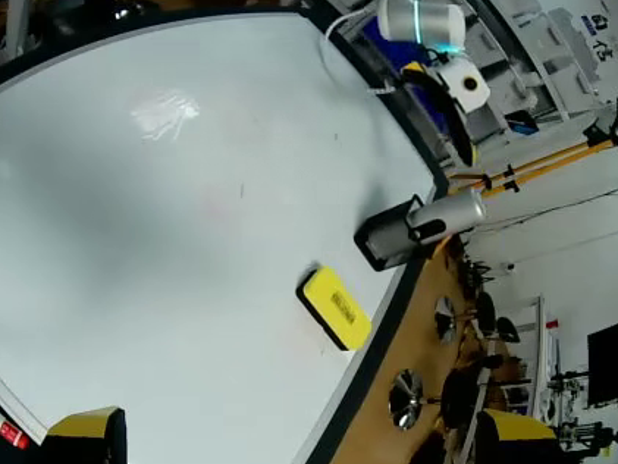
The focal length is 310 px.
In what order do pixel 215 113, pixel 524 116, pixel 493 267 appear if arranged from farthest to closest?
pixel 493 267, pixel 524 116, pixel 215 113

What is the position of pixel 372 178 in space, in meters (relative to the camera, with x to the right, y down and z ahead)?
(0.117, -0.102, 0.569)

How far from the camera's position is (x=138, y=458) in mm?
187

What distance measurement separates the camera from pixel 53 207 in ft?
0.722

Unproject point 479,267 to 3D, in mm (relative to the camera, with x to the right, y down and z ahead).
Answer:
(1687, 299, 2725)

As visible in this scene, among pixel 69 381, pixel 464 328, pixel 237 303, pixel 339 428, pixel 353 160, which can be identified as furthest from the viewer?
pixel 464 328

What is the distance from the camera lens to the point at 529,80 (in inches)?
52.14

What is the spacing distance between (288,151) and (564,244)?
2909 millimetres

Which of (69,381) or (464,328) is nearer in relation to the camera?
(69,381)

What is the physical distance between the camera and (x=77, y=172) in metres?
0.246

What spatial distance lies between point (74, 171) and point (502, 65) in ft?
6.723

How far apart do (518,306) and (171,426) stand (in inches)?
113.70

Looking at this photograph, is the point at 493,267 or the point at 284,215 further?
the point at 493,267

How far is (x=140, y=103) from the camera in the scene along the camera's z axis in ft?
1.040

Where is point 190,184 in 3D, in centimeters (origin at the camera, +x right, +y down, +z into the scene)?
(-13.2, -5.7, 32.7)

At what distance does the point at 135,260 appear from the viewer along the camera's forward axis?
0.261 metres

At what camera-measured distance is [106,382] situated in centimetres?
20.1

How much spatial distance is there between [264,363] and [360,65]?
30.49 inches

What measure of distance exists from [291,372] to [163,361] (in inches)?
5.80

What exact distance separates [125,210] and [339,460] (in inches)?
57.54

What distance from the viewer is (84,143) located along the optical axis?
25.9cm

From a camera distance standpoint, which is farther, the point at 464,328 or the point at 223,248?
the point at 464,328

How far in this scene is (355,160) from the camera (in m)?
0.556
